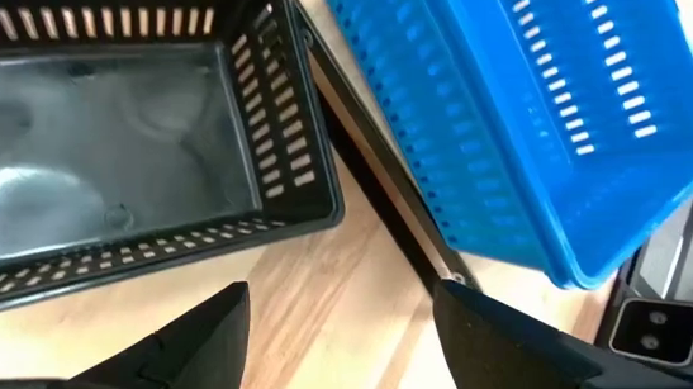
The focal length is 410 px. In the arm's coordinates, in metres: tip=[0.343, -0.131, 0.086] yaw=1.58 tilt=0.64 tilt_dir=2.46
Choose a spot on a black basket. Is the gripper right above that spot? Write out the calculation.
Black basket: pixel (37, 218)
Where the gripper would land: (244, 293)
Error right in the picture: about -0.084 m
Error up in the picture: about 0.029 m
Picture right, in the arm's axes = (cos(yaw), sin(yaw)) = (cos(1.58), sin(1.58)) = (-0.009, 1.000)
Picture up, in the arm's axes = (-sin(yaw), cos(yaw)) = (-1.000, -0.009)
Move = error right * picture right + error up * picture up = -0.084 * (-0.009, 1.000) + 0.029 * (-1.000, -0.009) = (-0.028, -0.084) m
Target = tip + move = (0.343, -0.131) + (-0.028, -0.084) = (0.315, -0.215) m
Length of the move = sqrt((-0.028)^2 + (-0.084)^2) = 0.089 m
Lined up (within 0.02 m)? 0.089 >= 0.02, so no
